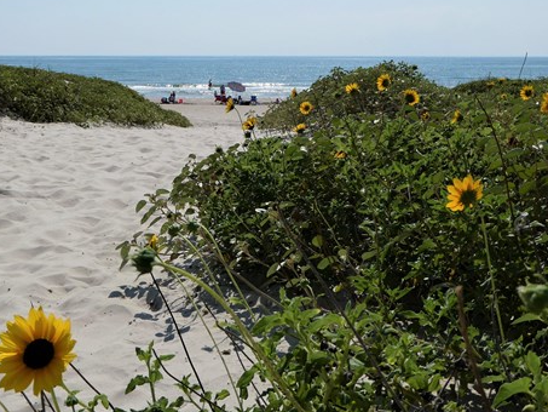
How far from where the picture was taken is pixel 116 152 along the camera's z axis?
816 centimetres

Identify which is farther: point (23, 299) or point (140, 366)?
point (23, 299)

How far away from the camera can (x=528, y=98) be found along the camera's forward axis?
4911mm

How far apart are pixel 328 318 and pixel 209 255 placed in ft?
9.07

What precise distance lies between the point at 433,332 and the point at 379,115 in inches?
110

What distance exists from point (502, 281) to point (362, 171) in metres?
1.31

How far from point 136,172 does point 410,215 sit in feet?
13.7

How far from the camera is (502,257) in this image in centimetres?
271

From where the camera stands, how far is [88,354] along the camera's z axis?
3.15 metres

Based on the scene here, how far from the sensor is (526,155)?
12.5 feet

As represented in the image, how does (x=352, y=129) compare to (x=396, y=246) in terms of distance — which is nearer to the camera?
(x=396, y=246)

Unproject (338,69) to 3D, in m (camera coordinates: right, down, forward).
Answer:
(0.98, -2.08, 10.75)

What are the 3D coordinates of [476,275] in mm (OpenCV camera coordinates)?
(789, 272, 2787)

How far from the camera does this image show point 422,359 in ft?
7.46

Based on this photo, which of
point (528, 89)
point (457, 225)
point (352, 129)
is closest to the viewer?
point (457, 225)

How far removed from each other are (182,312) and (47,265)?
3.41 feet

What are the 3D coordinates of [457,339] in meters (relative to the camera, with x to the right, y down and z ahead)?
(0.56, 0.41, 2.16)

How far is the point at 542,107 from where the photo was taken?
3394 millimetres

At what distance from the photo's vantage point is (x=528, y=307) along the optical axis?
2.86 feet

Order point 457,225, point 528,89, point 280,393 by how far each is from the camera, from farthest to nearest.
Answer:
point 528,89, point 457,225, point 280,393

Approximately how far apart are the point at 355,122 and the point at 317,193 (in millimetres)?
844

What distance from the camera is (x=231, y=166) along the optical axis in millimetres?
4277
